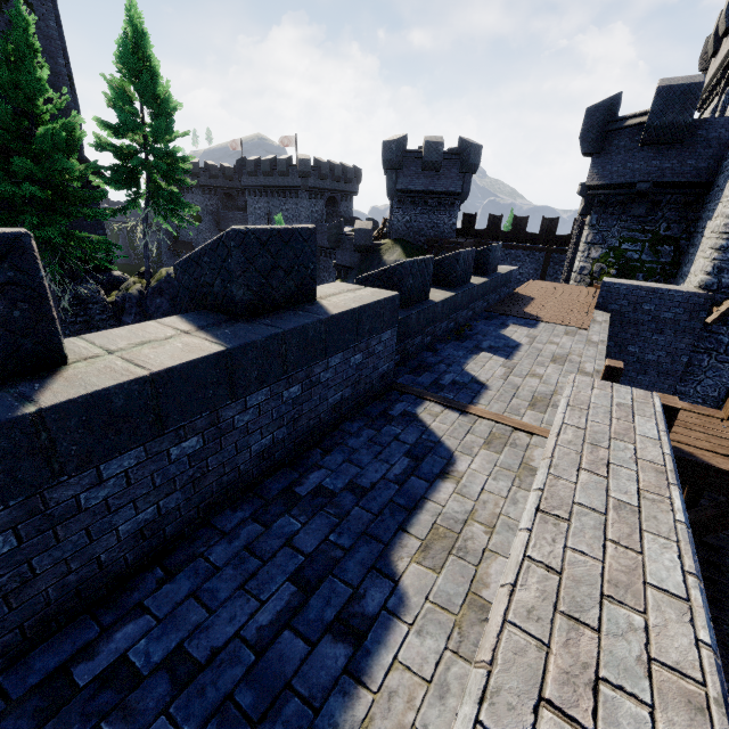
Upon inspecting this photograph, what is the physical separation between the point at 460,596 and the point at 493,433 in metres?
2.73

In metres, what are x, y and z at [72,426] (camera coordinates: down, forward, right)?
(0.41, 2.41, -1.93)

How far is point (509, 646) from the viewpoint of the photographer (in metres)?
1.74

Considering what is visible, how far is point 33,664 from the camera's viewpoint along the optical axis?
2.44m

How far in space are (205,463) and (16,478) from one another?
138 cm

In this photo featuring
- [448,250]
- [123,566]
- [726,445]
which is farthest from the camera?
[448,250]

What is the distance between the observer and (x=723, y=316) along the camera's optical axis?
1073 centimetres

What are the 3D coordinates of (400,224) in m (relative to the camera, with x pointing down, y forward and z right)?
(-10.83, 28.28, 2.78)

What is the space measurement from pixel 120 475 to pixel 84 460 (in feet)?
1.02

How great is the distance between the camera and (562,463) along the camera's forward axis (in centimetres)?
306

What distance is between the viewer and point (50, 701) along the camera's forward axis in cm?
229

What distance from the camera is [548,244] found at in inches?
1065

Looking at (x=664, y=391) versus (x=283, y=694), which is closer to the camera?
(x=283, y=694)

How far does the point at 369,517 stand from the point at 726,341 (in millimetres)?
13896

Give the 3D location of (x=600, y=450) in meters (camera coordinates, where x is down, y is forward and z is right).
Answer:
(0.77, 3.25, 2.11)

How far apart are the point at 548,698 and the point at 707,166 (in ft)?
62.7

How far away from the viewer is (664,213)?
49.1 ft

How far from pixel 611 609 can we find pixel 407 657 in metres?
1.43

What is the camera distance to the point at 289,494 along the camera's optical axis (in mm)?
4016

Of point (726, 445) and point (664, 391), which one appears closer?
point (726, 445)

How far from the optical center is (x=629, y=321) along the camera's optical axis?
12.6 metres

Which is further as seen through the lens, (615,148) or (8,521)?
(615,148)

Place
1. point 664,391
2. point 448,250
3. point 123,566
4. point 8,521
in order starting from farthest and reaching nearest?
point 448,250 → point 664,391 → point 123,566 → point 8,521
